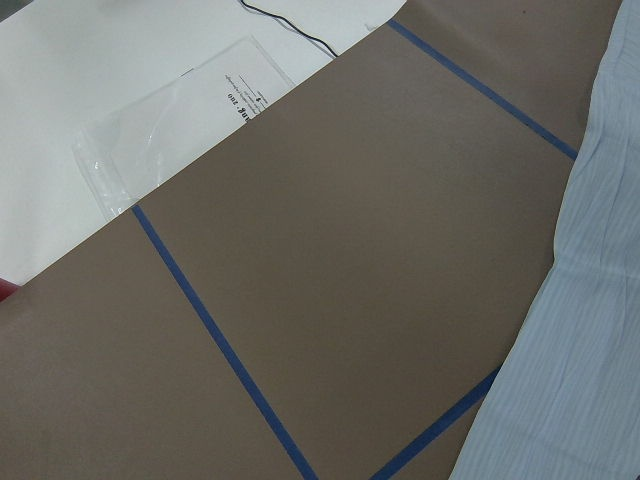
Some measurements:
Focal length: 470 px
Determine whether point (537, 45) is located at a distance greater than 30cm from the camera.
Yes

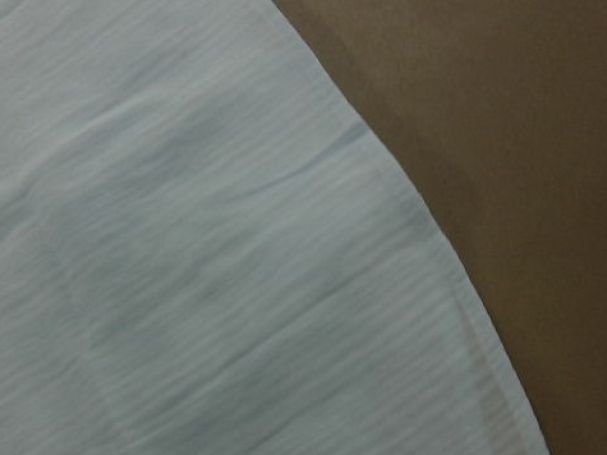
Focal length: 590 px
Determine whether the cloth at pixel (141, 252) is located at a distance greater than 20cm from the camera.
Yes

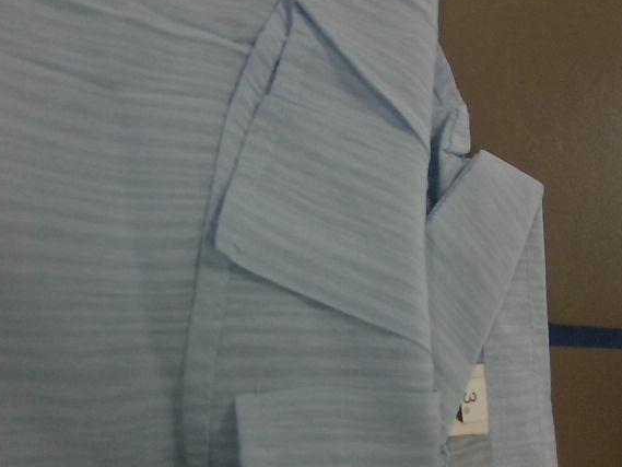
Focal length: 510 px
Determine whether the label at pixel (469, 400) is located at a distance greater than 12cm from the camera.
Yes

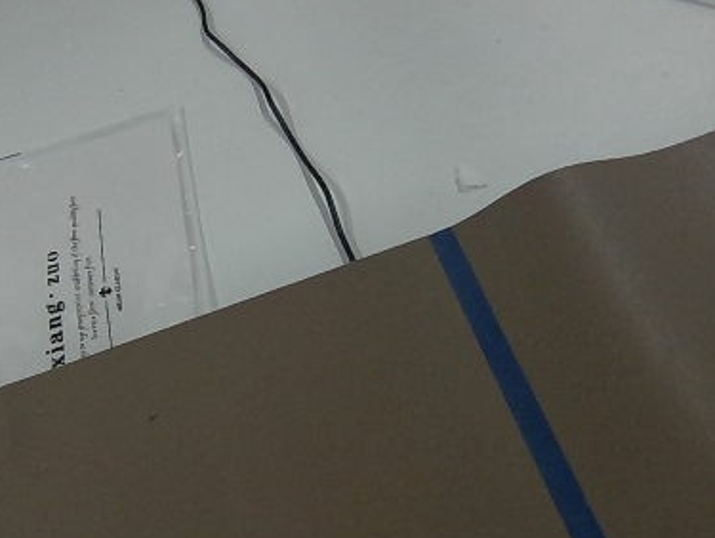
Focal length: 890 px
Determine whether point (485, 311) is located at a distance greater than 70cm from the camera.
No

